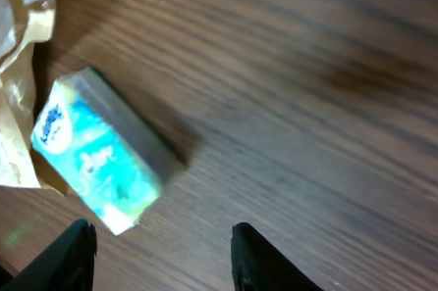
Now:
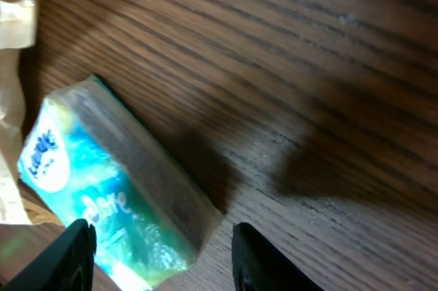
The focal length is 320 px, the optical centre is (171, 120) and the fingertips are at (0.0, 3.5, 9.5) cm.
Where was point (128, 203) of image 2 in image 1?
[114, 152]
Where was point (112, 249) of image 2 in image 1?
[103, 193]
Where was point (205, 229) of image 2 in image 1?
[171, 173]
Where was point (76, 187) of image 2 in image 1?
[76, 147]
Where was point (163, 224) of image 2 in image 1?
[139, 165]
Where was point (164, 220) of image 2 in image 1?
[140, 162]
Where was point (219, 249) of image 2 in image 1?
[183, 196]
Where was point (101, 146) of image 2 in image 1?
[95, 112]
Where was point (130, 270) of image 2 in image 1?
[116, 208]
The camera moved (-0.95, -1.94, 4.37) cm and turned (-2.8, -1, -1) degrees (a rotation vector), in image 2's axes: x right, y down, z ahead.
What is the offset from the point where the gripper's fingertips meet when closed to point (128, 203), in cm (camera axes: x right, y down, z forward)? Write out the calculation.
In image 1: (114, 152)
Lens distortion: small
With the camera's turn undone = (114, 152) rotated by (2.8, 1, 1) degrees = (120, 135)
Disparity in y = 135 - 203 = -68 px
Pixels from centre = 135 - 120 = 15 px
Depth = (focal length * move down - pixels from centre * move ahead) / disparity = (320 * (-1.94) - 15 * 4.37) / (-68) = (-620.8 - 65.55) / (-68) = -686.35 / (-68) = 10.1 cm
Right of the camera = (x - centre x) * depth / focal length = (128 - 171) * 10.1 / 320 = -1.4 cm
Down from the camera = (y - centre y) * depth / focal length = (203 - 120) * 10.1 / 320 = 2.6 cm
Offset = (right, down, depth) - fingertips = (-1.4, 2.6, 10.1) - (0.0, 3.5, 9.5) = (-1.4, -0.9, 0.6) cm
Is that point where the fingertips would close? maybe
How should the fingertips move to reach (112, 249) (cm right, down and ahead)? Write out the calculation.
In image 1: (103, 193)
Lens distortion: small
With the camera's turn undone = (103, 193) rotated by (2.8, 1, 1) degrees = (108, 175)
Disparity in y = 175 - 249 = -74 px
Pixels from centre = 175 - 120 = 55 px
Depth = (focal length * move down - pixels from centre * move ahead) / disparity = (320 * (-1.94) - 55 * 4.37) / (-74) = (-620.8 - 240.35) / (-74) = -861.15 / (-74) = 11.6 cm
Right of the camera = (x - centre x) * depth / focal length = (112 - 171) * 11.6 / 320 = -2.1 cm
Down from the camera = (y - centre y) * depth / focal length = (249 - 120) * 11.6 / 320 = 4.7 cm
Offset = (right, down, depth) - fingertips = (-2.1, 4.7, 11.6) - (0.0, 3.5, 9.5) = (-2.1, 1.2, 2.1) cm
Is that point where the fingertips would close? no
